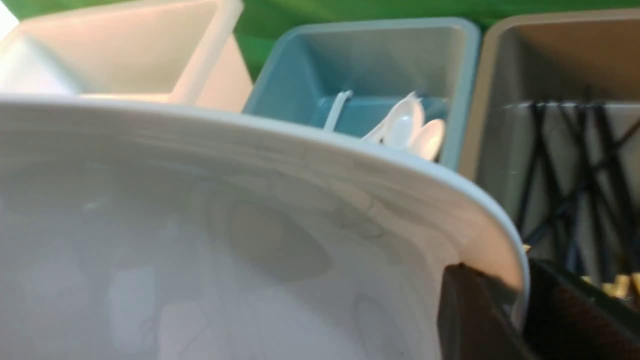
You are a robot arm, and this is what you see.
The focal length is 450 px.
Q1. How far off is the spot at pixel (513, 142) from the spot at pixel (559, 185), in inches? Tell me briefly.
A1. ~2.3 in

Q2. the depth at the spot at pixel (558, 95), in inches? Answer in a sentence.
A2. I'd estimate 18.7 in.

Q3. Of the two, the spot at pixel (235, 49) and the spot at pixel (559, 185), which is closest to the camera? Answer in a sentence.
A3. It's the spot at pixel (559, 185).

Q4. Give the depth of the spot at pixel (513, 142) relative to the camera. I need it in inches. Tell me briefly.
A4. 17.7 in, roughly.

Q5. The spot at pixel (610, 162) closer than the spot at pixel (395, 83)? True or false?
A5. true

